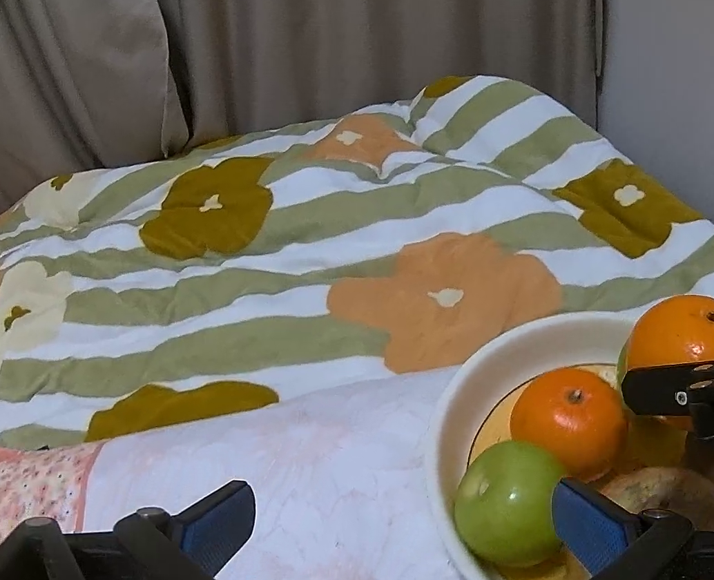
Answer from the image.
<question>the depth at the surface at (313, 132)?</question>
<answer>115.1 cm</answer>
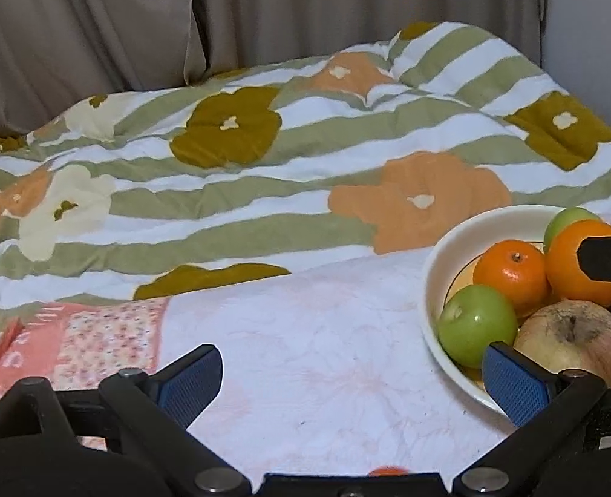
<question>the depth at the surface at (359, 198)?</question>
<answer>72.9 cm</answer>
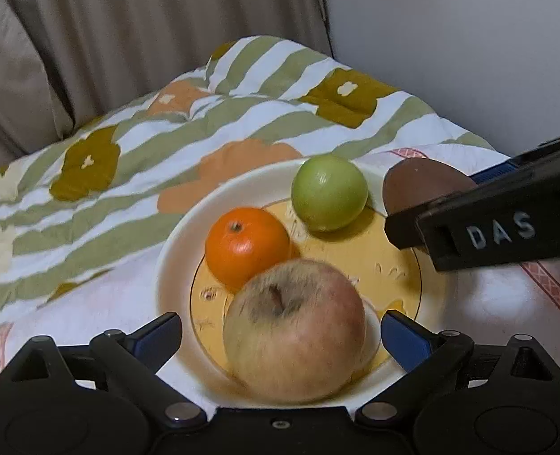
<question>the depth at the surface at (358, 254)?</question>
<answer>23.4 cm</answer>
